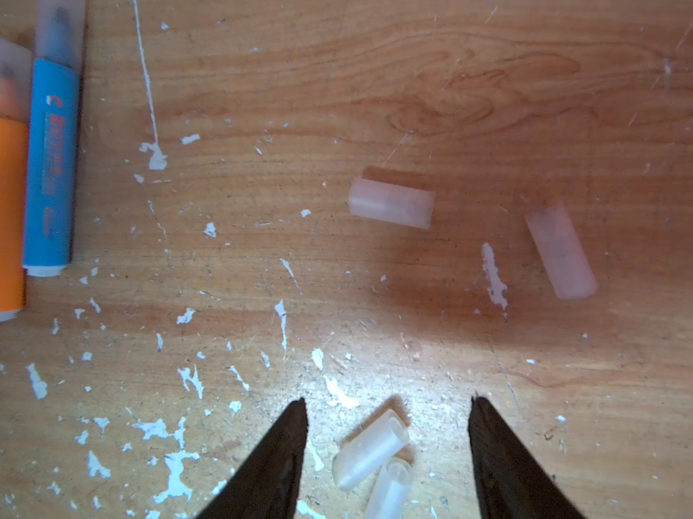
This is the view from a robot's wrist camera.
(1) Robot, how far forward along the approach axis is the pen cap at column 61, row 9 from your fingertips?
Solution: Looks like 11.7 centimeters.
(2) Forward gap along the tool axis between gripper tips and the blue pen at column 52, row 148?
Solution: Around 9.1 centimeters forward.
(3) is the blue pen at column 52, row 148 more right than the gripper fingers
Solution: no
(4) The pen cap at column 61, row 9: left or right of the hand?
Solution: The pen cap at column 61, row 9? left.
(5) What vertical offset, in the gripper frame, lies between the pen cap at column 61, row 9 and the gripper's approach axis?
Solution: Approximately 11.7 centimeters up.
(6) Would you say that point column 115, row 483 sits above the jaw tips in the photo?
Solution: No.
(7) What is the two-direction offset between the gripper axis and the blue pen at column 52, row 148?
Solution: It's 16.3 centimeters left and 6.0 centimeters up.
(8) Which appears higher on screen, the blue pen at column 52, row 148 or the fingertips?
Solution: The blue pen at column 52, row 148 is higher in the photo.
